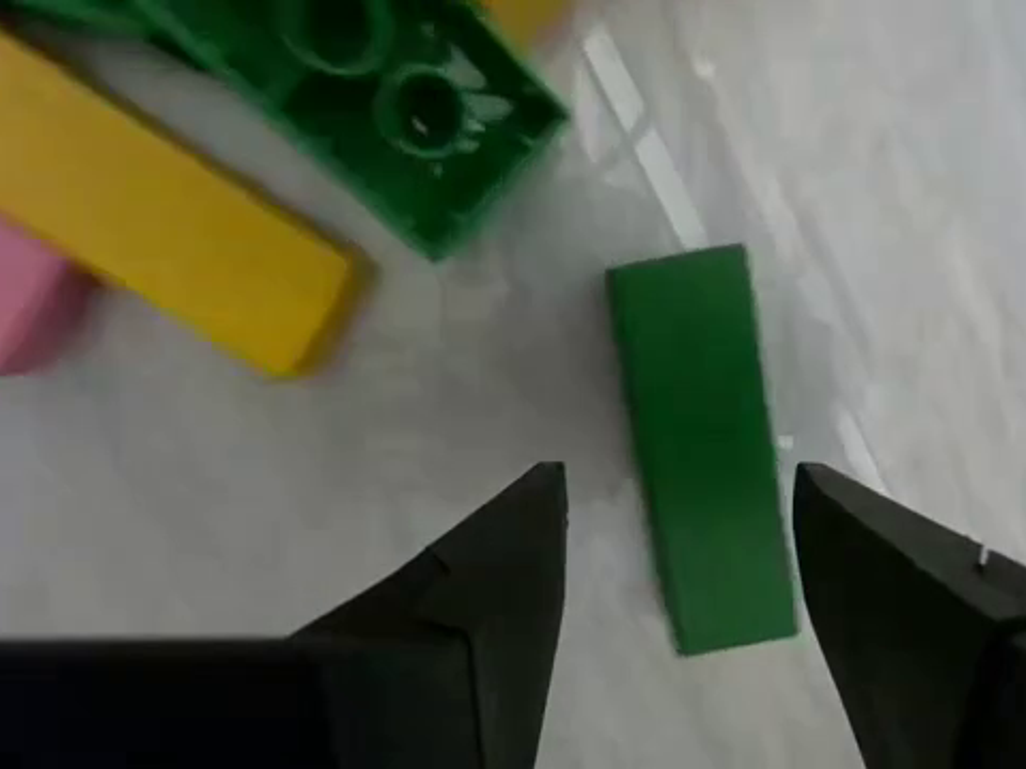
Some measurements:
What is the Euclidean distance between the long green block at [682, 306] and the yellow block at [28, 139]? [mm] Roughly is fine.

106 mm

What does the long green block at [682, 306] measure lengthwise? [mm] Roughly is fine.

73 mm

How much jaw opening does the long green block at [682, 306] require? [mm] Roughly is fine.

24 mm

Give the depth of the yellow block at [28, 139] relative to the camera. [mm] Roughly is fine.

107 mm

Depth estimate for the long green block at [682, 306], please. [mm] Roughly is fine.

120 mm

